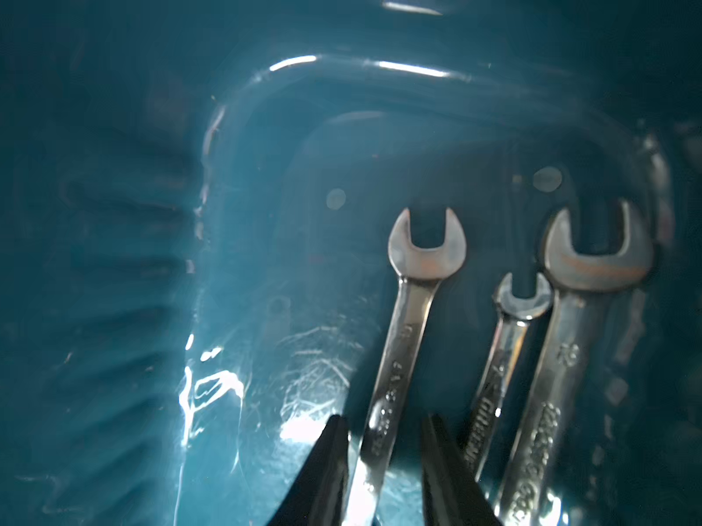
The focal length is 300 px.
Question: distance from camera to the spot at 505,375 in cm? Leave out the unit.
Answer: 8.7

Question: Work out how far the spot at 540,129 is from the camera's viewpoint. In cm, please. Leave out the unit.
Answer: 7.7

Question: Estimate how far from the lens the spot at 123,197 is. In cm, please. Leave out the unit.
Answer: 8.0

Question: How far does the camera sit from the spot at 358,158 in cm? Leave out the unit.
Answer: 8.8

